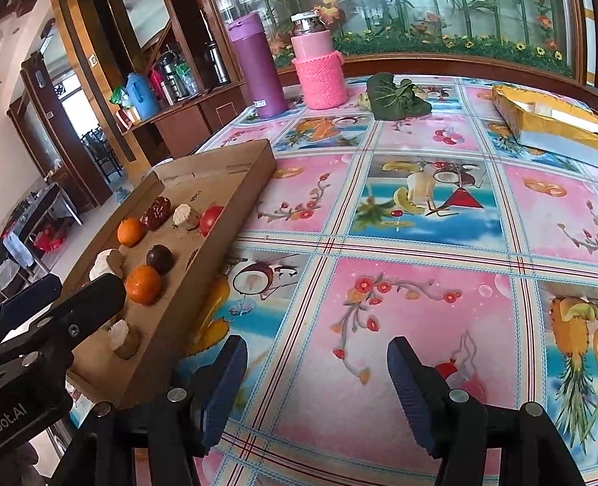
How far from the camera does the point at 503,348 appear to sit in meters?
0.11

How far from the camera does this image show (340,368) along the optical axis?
0.14m

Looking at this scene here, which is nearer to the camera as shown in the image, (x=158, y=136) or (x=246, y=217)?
(x=246, y=217)

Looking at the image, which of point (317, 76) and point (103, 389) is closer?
point (103, 389)

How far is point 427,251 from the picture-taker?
0.18 meters

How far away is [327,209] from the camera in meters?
0.24

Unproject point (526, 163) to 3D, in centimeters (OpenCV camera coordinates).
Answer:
(24.9, -9.7, 21.8)

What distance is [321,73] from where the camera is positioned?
401 millimetres

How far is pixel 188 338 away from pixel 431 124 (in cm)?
37.5

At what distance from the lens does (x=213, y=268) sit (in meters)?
0.21

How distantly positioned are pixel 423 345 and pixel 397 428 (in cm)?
4.8

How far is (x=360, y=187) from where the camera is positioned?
0.25 m

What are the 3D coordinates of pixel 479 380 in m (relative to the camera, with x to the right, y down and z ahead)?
(0.094, 0.070, 0.107)

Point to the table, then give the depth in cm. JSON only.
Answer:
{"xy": [432, 318], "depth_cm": 14.2}

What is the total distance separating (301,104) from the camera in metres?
0.52

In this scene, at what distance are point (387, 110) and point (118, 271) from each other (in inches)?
15.73

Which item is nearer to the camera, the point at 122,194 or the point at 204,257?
the point at 204,257

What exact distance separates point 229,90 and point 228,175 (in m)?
1.29
